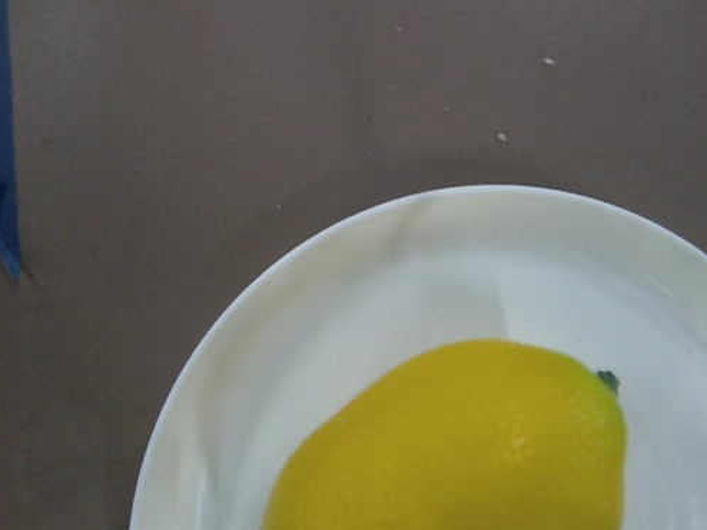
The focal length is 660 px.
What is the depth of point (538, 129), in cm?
20.0
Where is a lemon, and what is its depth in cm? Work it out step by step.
Location: (454, 459)
Opposite edges: (296, 450), (624, 450)
Size in the image = 624 − 296 = 328 px
Physical size ≈ 7.9 cm
Depth = focal length × physical size / size in the image = 660 × 7.9 / 328 = 15.9 cm
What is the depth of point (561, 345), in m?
0.19
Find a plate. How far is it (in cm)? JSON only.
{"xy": [412, 261], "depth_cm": 18.6}
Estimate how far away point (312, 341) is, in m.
0.18
